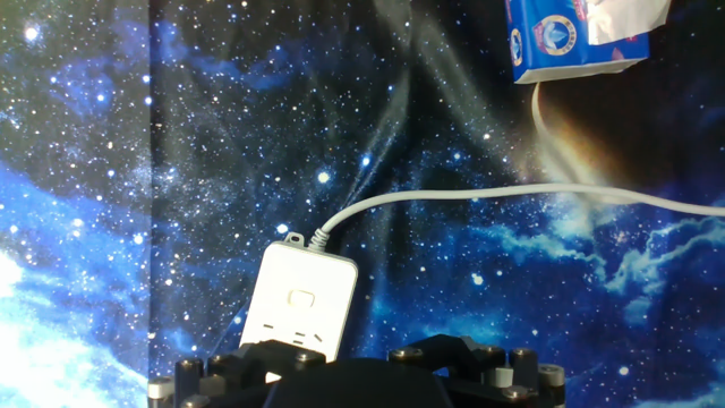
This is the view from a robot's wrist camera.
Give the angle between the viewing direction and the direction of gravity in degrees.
1 degree
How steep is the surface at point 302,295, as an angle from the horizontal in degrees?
4 degrees
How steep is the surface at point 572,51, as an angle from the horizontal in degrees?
5 degrees
